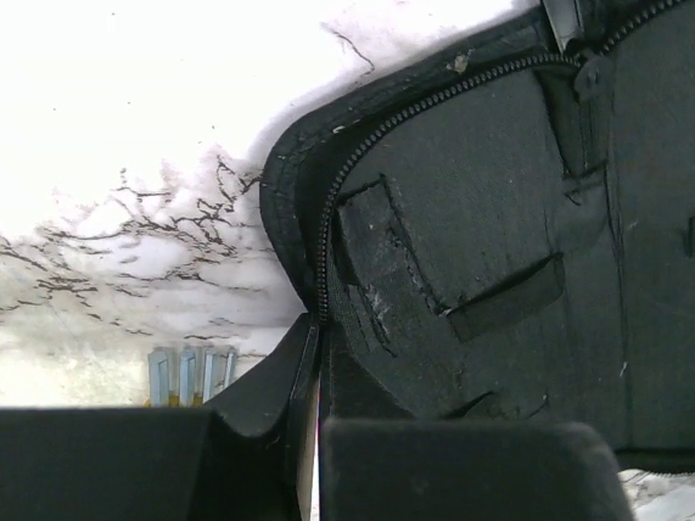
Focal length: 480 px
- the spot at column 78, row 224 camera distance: 12.6 cm.
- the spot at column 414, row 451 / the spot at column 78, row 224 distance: 12.3 cm.
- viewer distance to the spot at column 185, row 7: 11.0 cm.
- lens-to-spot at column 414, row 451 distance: 3.2 cm.
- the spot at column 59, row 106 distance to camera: 11.2 cm.
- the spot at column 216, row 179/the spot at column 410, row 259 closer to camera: The spot at column 216, row 179.
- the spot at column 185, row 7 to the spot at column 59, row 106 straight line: 3.8 cm.
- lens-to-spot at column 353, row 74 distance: 12.6 cm.
